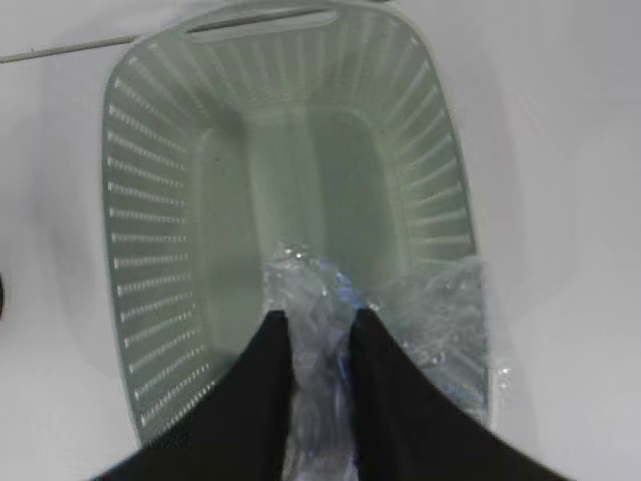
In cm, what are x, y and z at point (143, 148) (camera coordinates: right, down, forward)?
(-9.6, -3.9, 26.6)

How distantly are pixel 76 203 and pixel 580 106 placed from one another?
1.023 feet

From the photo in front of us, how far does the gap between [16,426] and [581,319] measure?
342 mm

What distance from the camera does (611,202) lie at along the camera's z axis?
299 mm

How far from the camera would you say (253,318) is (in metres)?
0.296

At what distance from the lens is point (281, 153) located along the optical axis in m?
0.300

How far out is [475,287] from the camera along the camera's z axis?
11.68 inches

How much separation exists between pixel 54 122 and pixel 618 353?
36.7 cm

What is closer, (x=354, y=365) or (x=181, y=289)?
(x=354, y=365)

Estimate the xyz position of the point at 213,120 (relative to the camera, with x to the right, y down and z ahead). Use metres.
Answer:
(-0.065, -0.060, 0.295)

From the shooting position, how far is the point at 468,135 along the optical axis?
11.85 inches

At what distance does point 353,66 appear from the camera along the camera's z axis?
10.95 inches

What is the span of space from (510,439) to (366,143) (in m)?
0.195

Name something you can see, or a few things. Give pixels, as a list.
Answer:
- basket (151, 252)
- crumpled plastic sheet (430, 311)

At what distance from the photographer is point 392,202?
0.299 meters

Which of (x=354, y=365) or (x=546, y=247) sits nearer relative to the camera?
(x=354, y=365)

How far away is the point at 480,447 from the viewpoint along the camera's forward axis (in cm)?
6.6

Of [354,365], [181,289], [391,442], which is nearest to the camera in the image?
[391,442]
